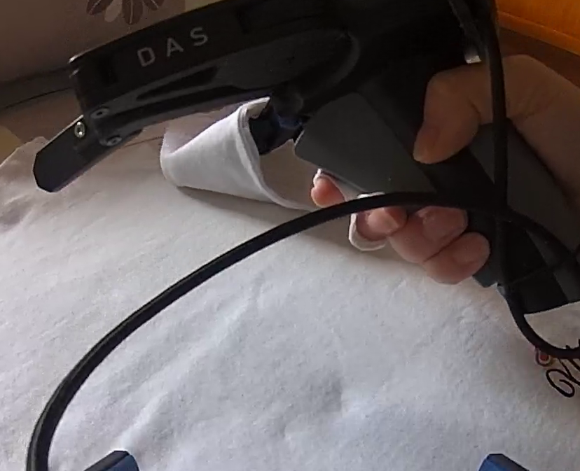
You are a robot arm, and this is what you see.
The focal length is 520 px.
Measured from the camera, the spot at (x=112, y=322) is 8 in away.
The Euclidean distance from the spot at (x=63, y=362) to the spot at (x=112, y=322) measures 1 in.
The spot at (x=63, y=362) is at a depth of 8 in.
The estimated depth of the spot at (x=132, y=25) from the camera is 18 in.
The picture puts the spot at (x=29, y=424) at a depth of 7 in.
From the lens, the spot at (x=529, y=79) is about 6 in away.
